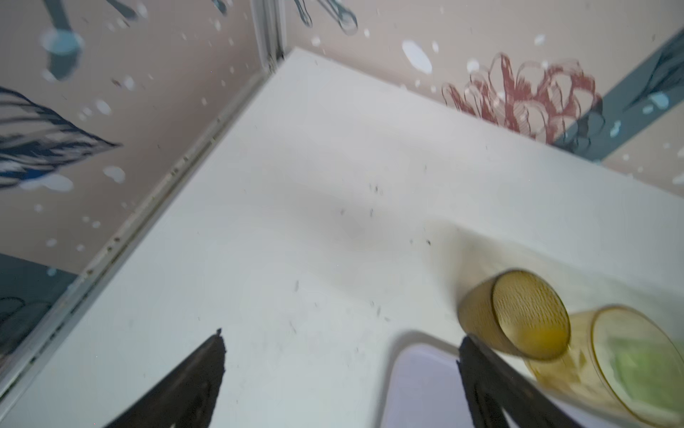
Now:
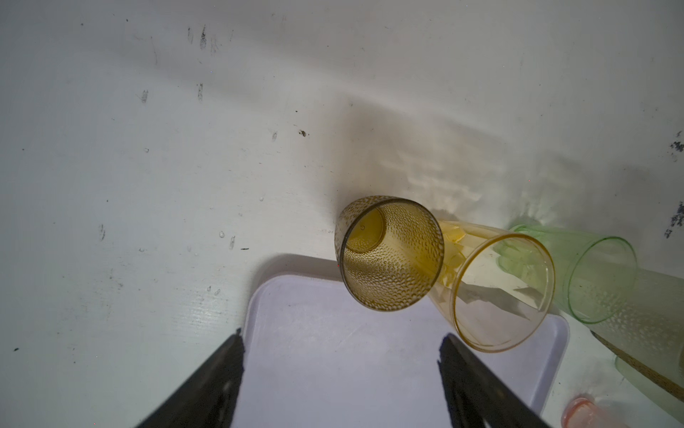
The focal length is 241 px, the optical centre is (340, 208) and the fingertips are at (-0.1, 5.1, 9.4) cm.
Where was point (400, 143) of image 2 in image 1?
[494, 257]
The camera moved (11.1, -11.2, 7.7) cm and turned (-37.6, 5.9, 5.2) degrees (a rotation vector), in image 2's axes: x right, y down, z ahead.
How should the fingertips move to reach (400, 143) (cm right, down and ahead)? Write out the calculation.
Match in image 1: (494, 257)
Lens distortion: small
Without the rotation = (494, 257) rotated by (37.6, -5.9, -5.2) degrees = (471, 77)
Disparity in x = 471 - 400 = 71 px
Pixels from centre = 471 - 340 = 131 px
Depth = (focal length · move right - pixels from centre · move ahead) / disparity = (241 · 11.1 - 131 · 7.7) / 71 = (2675.1 - 1008.7) / 71 = 1666.4 / 71 = 23.5 cm
Right of the camera ≈ 5.8 cm
Down from the camera ≈ -5.9 cm
From the fingertips = (right, down, depth) - fingertips = (5.8, -5.9, 23.5) - (-0.1, 5.1, 9.4) = (5.9, -11.0, 14.1) cm
Would closing now pinch that exact spot? no
